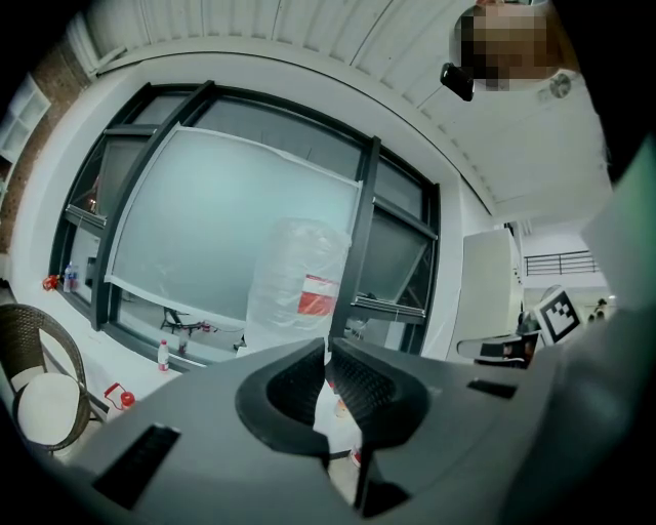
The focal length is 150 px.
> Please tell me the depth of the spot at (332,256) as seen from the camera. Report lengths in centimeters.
about 41.1 centimeters
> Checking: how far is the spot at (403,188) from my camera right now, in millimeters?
about 1513 millimeters
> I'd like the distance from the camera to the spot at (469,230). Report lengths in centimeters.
about 122.3 centimeters
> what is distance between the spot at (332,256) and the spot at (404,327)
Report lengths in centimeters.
about 146.5 centimeters
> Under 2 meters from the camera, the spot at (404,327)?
yes
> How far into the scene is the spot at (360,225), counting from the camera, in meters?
about 1.055 meters
